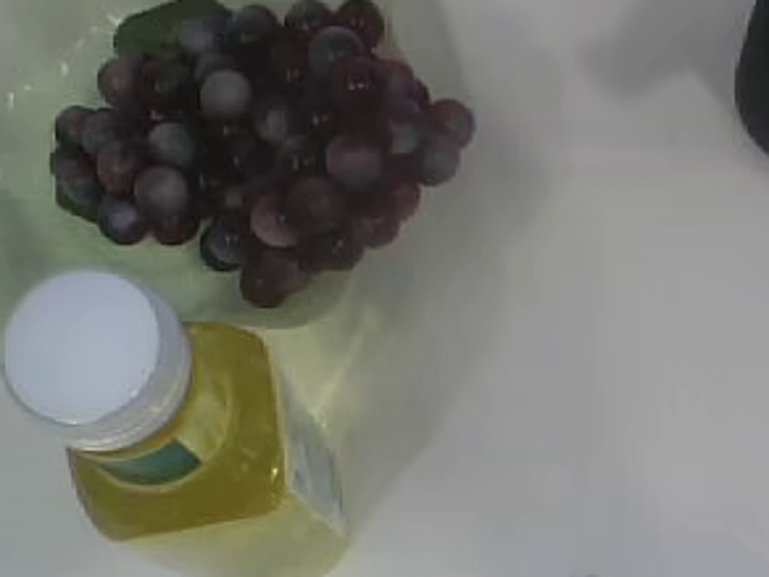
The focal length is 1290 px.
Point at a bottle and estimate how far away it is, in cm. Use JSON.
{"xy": [201, 470], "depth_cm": 34.5}
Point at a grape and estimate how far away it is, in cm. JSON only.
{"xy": [359, 11], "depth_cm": 45.9}
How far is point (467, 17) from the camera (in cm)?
54.4
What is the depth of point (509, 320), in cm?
50.0
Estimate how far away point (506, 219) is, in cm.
51.3
